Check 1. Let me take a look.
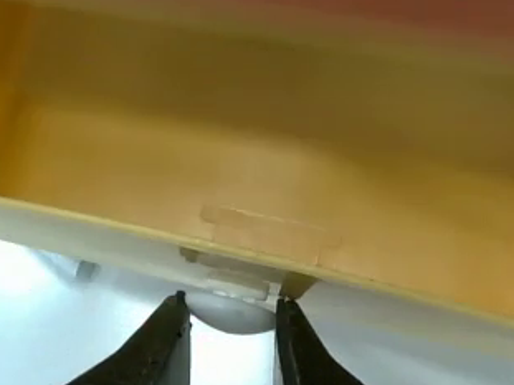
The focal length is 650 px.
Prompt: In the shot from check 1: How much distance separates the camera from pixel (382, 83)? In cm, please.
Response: 16.9

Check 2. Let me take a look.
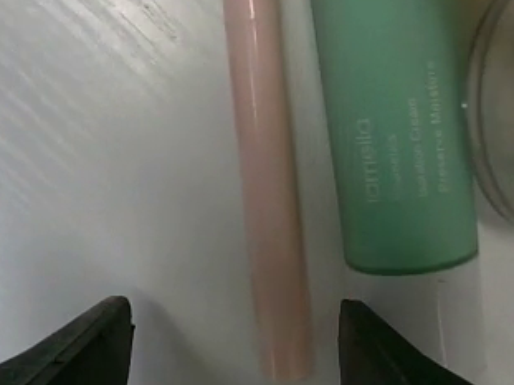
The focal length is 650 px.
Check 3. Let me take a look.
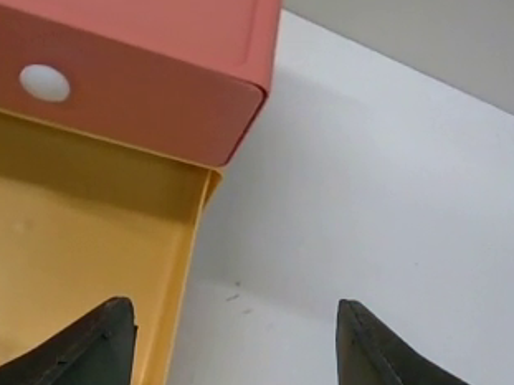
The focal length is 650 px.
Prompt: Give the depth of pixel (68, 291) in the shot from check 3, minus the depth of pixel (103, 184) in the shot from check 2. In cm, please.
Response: 19.9

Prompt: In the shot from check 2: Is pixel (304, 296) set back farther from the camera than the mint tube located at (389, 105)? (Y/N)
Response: Y

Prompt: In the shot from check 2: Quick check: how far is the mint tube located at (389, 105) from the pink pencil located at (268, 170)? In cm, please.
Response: 3.4

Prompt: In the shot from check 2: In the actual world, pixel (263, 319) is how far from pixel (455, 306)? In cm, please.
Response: 5.2

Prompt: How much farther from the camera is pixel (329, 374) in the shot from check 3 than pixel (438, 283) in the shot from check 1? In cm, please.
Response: 30.0

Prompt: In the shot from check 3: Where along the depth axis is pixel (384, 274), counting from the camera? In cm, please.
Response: 51.7

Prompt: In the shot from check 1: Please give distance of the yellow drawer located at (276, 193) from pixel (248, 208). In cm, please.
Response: 0.8

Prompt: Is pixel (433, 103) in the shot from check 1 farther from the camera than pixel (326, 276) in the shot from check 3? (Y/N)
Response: N

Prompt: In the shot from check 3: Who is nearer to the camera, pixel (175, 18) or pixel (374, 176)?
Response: pixel (175, 18)

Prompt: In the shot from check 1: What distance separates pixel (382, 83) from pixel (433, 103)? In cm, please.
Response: 1.4

